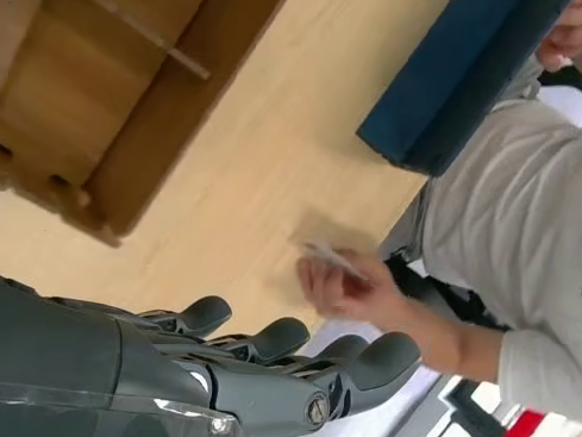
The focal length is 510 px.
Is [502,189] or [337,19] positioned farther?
[502,189]

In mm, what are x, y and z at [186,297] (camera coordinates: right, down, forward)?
(-106, 79, 515)

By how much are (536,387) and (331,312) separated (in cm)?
31.2

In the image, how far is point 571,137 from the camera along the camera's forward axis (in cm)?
73.4

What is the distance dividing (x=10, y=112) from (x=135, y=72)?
0.070 m

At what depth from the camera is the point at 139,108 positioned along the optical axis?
0.971ft

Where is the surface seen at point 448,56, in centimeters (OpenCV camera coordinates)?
(16.1, -16.6, 52.7)

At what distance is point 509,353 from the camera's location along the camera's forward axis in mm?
697

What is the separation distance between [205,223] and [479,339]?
0.446 m

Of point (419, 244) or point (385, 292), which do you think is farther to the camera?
point (419, 244)

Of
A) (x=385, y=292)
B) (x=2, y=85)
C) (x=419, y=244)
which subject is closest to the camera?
(x=2, y=85)

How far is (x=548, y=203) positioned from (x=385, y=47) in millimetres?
365

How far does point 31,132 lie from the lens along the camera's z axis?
0.282 m

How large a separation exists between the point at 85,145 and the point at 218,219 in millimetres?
206

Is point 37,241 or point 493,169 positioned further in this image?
point 493,169

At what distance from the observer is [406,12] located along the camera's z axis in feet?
1.636

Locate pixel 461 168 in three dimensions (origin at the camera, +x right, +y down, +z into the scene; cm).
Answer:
(26.3, -7.7, 79.7)

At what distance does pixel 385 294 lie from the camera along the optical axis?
0.613m

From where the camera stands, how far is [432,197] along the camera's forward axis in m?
0.828

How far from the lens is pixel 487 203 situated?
761 millimetres

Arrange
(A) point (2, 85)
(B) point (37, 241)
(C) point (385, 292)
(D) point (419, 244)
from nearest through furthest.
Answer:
1. (A) point (2, 85)
2. (B) point (37, 241)
3. (C) point (385, 292)
4. (D) point (419, 244)

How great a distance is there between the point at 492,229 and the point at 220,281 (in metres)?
0.432

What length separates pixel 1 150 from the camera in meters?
0.281
